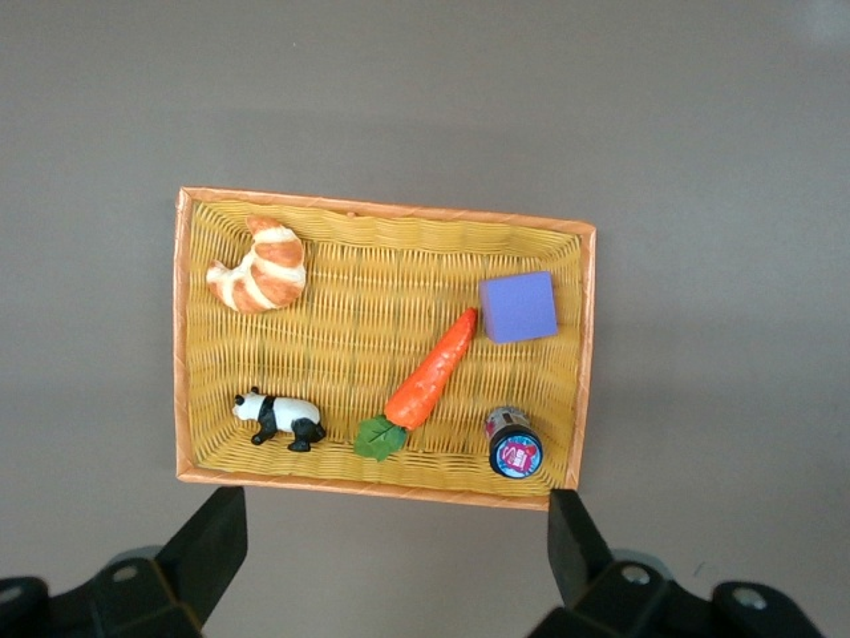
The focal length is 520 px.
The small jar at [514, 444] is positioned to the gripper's right.
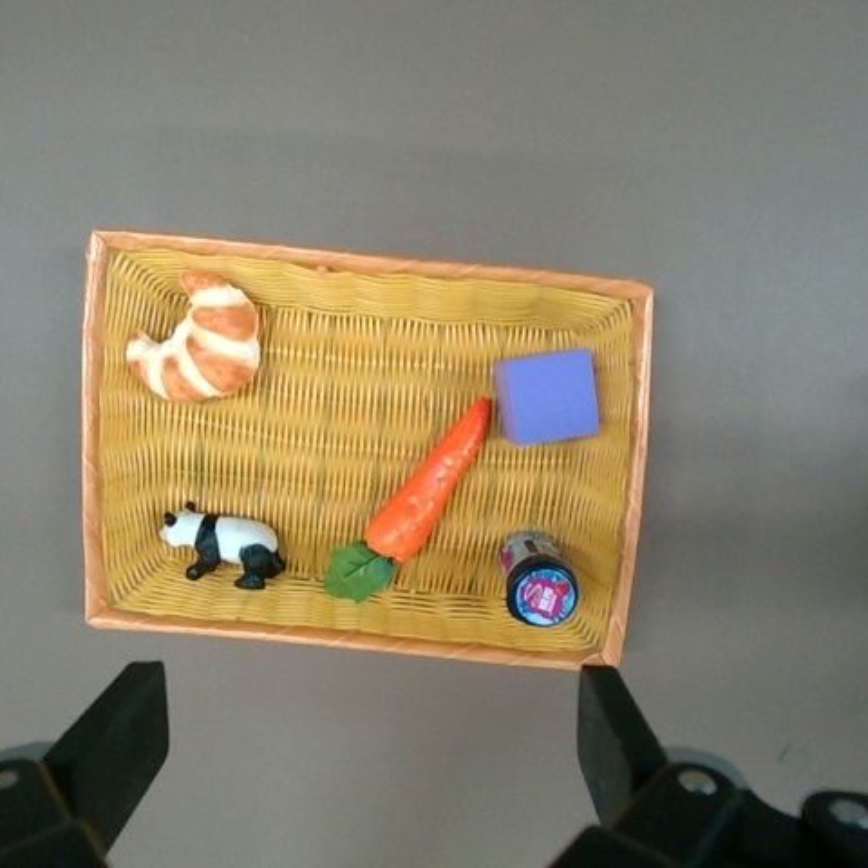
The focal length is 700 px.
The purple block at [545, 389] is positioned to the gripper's right.
